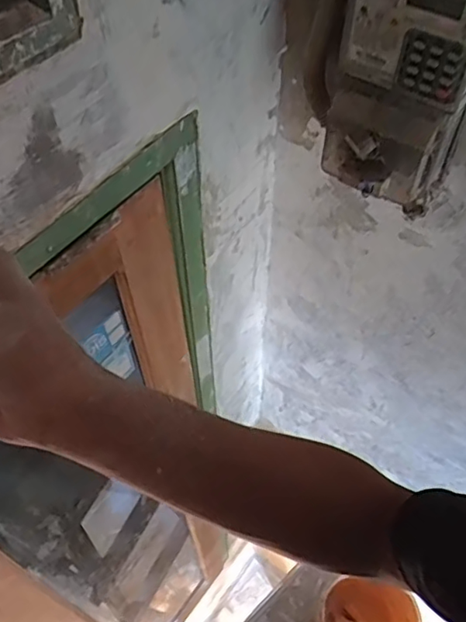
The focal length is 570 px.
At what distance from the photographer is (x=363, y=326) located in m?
0.801

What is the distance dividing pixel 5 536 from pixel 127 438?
0.433 metres

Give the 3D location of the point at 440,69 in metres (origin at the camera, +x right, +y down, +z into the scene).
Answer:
(0.161, -0.186, 0.453)

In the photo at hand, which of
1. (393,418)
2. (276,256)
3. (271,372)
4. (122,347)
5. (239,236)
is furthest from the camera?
(271,372)

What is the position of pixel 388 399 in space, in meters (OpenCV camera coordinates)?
(0.244, 0.139, 0.886)

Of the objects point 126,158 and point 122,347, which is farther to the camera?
point 122,347

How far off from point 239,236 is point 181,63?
275mm

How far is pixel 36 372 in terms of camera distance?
0.823 feet

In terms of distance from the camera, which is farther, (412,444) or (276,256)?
(412,444)

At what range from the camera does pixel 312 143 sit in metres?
0.634

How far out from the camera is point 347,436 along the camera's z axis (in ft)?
3.388

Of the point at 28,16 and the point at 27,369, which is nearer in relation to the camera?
the point at 27,369

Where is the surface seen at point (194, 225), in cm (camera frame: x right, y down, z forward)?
(-4.1, -9.0, 60.8)

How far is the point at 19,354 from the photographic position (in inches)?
9.71

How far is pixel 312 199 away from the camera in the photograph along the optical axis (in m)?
0.697

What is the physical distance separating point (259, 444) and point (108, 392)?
4.61 inches

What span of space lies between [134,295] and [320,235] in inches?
10.56

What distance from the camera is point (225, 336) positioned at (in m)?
0.839

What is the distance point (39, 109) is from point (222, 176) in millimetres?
263

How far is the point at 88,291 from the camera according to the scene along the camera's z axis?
53.0cm

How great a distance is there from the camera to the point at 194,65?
0.477 metres

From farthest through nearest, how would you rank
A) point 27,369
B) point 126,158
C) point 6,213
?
point 126,158, point 6,213, point 27,369

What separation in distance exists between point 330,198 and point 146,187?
0.795 ft
